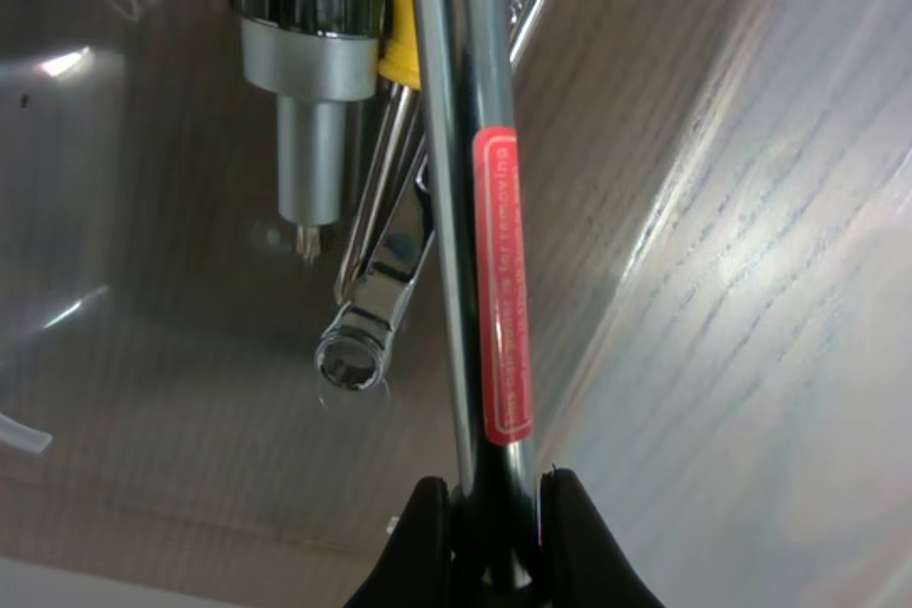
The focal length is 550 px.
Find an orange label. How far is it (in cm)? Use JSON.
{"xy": [500, 242], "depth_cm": 7.0}
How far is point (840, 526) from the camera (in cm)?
16.6
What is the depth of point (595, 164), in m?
0.120
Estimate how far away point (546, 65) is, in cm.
11.2
